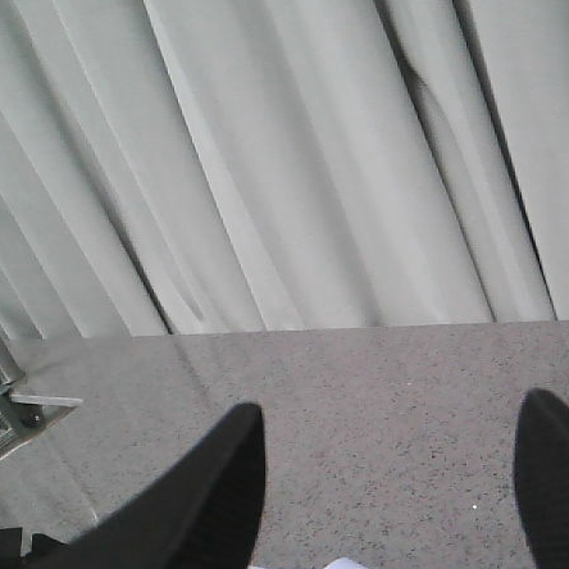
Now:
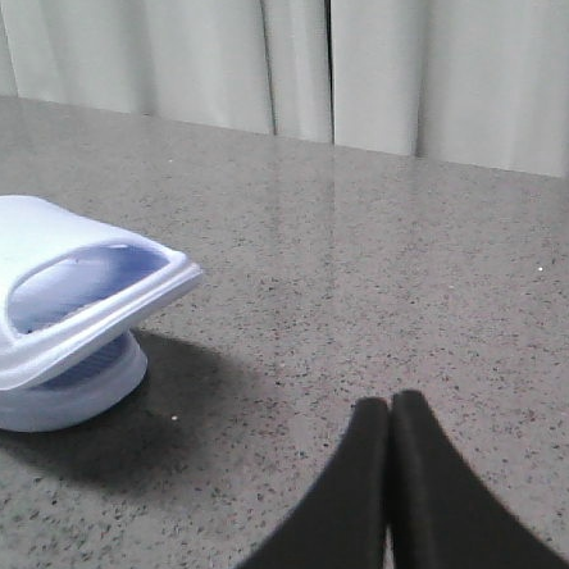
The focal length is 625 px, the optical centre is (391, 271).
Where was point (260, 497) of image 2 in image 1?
out of view
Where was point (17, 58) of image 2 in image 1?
[261, 301]
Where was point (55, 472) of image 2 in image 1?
out of view
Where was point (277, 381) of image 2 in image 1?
out of view
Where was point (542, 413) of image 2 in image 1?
out of view
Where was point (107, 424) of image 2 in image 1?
out of view
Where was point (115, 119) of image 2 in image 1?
[350, 339]
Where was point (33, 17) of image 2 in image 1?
[268, 268]
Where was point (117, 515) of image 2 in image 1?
out of view
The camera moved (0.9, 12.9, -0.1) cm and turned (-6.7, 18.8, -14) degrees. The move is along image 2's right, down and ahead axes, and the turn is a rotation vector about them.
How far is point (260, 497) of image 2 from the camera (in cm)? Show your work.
In image 1: out of view, so can't triangulate
Estimated depth ≈ 27.6 cm
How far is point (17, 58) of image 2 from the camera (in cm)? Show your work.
In image 1: (261, 301)
Lens distortion: small
Without the rotation = (261, 301) rotated by (6.7, -18.8, 14) degrees = (28, 162)
Parallax in y = 162 - 58 = 104 px
Pixels from centre = 162 - 271 = -109 px
Depth = (focal length · move down - pixels from centre · move ahead) / parallax = (625 · 12.9 - (-109) · (-0.1)) / 104 = (8062.5 - 10.9) / 104 = 8051.6 / 104 = 77.4 cm
